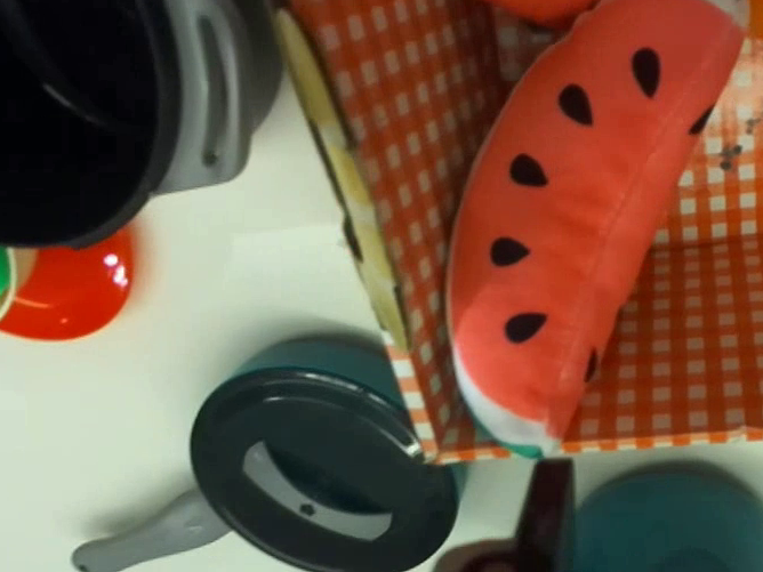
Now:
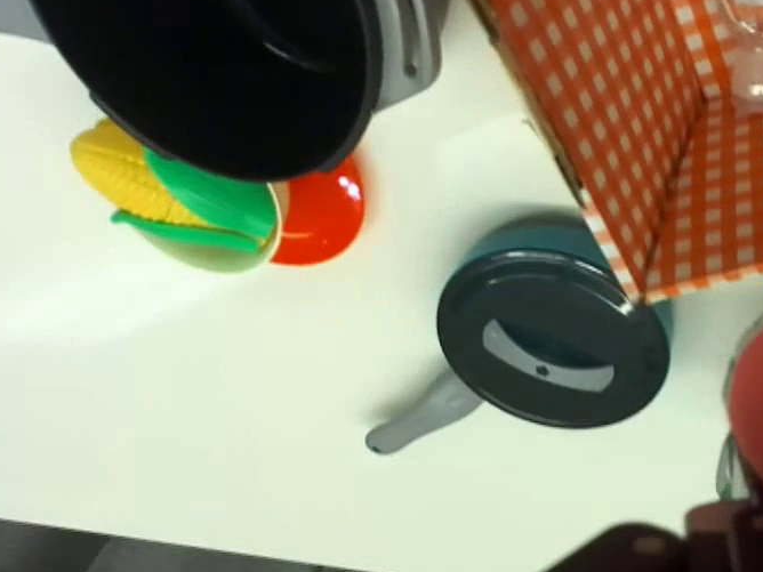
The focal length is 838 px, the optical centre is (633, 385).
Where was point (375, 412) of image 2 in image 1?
[95, 524]
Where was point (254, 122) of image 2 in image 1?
[0, 172]
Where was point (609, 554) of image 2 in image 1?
on the gripper
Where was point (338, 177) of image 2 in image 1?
[101, 251]
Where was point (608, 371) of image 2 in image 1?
[384, 519]
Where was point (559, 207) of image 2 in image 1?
[361, 330]
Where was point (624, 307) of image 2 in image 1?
[411, 448]
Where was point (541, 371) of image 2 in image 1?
[306, 509]
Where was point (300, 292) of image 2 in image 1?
[27, 371]
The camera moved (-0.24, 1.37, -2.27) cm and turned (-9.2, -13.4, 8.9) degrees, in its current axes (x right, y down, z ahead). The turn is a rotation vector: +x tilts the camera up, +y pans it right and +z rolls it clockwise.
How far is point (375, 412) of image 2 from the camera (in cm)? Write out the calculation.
Match in image 1: (95, 524)
Lens distortion: small
Without the rotation = (95, 524) rotated by (9.2, 13.4, -8.9) degrees = (360, 438)
Parallax in y = 438 − 412 = 26 px
Pixels from centre = 438 − 385 = 53 px
Depth = (focal length × move down − pixels from centre × move ahead) ÷ parallax = (838 × 1.37 − 53 × (-2.27)) ÷ 26 = (1148.06 − (-120.31)) ÷ 26 = 1268.37 ÷ 26 = 48.8 cm
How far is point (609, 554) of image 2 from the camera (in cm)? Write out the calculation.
Match in image 1: it moves with the camera, so can't triangulate
Depth ≈ 11.8 cm
